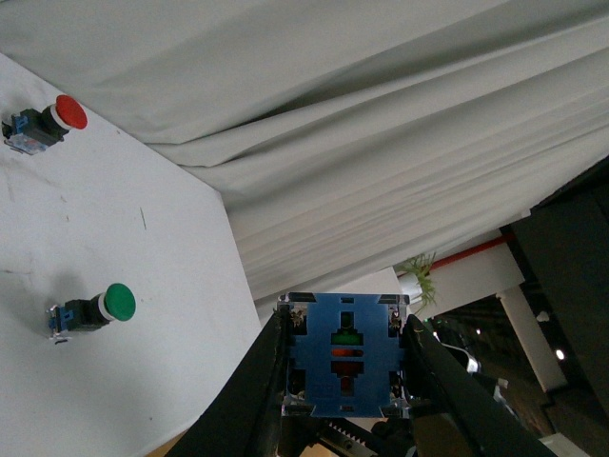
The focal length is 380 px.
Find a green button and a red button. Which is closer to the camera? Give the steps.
Green button: at (119, 300), depth ≈ 36.5 cm
Red button: at (70, 111), depth ≈ 40.2 cm
Compare the depths: 36.5 < 40.2
Closer: green button
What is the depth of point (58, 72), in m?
0.48
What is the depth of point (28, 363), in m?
0.33
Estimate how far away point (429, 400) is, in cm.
7.8
